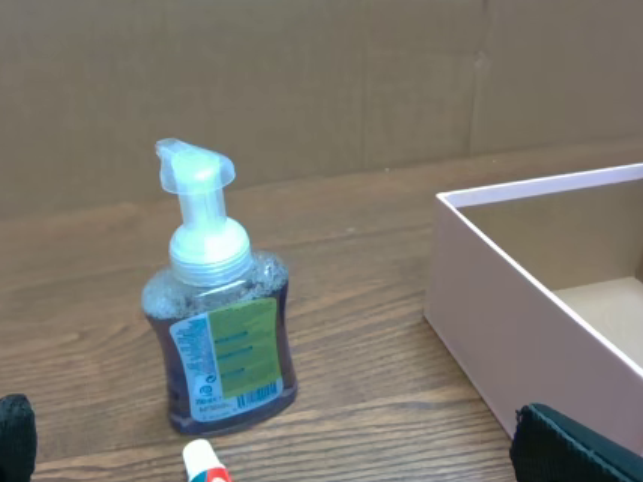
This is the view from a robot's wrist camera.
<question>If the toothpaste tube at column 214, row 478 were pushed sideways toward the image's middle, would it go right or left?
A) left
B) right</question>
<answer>B</answer>
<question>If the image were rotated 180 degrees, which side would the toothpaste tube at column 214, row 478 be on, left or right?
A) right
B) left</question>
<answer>A</answer>
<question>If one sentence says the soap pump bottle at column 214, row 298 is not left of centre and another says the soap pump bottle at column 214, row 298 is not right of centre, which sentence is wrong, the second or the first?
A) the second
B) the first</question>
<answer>B</answer>
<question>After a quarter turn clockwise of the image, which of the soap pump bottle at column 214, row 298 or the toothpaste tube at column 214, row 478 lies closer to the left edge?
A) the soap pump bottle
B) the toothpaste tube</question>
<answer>B</answer>
